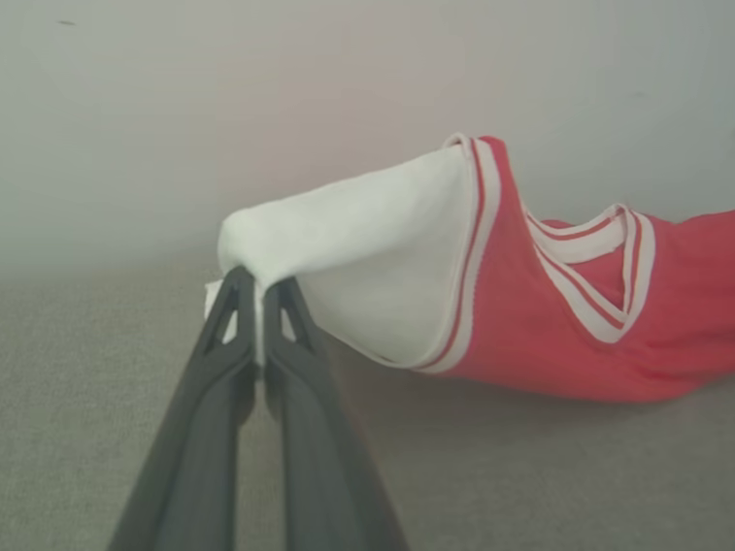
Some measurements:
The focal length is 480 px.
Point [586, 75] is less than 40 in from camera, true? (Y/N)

Y

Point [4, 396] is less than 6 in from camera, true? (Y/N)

N

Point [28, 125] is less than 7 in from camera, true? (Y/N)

N

